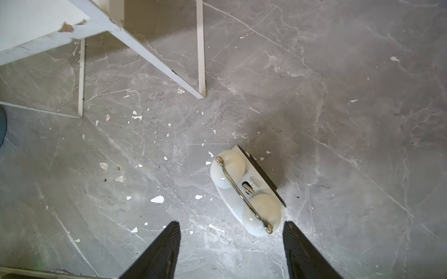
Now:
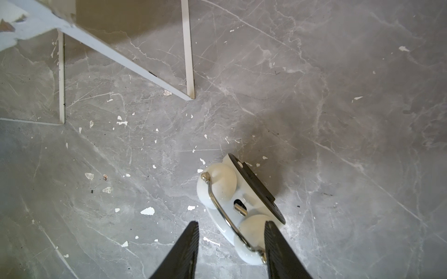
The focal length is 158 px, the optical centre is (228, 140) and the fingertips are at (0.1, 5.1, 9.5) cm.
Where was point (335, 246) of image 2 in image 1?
[331, 234]
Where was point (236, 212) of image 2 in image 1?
[245, 191]
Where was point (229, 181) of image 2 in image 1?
[239, 165]
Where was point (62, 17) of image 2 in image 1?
[115, 22]
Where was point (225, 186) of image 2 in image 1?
[236, 169]
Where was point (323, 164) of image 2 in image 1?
[321, 159]
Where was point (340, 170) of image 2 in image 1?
[336, 165]
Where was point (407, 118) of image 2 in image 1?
[397, 120]
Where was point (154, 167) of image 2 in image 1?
[166, 158]
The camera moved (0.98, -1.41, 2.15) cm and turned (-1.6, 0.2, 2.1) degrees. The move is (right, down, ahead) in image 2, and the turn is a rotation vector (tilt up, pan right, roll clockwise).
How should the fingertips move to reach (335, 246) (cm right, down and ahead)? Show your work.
Same point in image 1: (331, 234)
Lens distortion: small
Corrected for the turn = (331, 234) rotated by (1.6, -0.2, -2.1) degrees = (332, 224)
Shift in y = 224 - 246 = -22 px
Pixels from centre = 224 - 140 = 84 px
Depth = (focal length × move down - pixels from centre × move ahead) / shift = (158 × (-1.41) - 84 × 2.15) / (-22) = (-222.78 - 180.6) / (-22) = -403.38 / (-22) = 18.3 cm
Right of the camera ≈ 12.5 cm
Down from the camera ≈ 11.5 cm
Offset = (right, down, depth) - fingertips = (12.5, 11.5, 18.3) - (0.1, 5.1, 9.5) = (12.4, 6.4, 8.8) cm
Between the fingers? no
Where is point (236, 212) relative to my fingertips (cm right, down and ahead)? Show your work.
Same point in image 1: (245, 191)
Lens distortion: small
Corrected for the turn = (245, 191) rotated by (1.6, -0.2, -2.1) degrees = (246, 186)
Shift in y = 186 - 212 = -26 px
Pixels from centre = 186 - 140 = 46 px
Depth = (focal length × move down - pixels from centre × move ahead) / shift = (158 × (-1.41) - 46 × 2.15) / (-26) = (-222.78 - 98.9) / (-26) = -321.68 / (-26) = 12.4 cm
Right of the camera ≈ 0.7 cm
Down from the camera ≈ 5.3 cm
Offset = (right, down, depth) - fingertips = (0.7, 5.3, 12.4) - (0.1, 5.1, 9.5) = (0.6, 0.2, 2.9) cm
Between the fingers? no
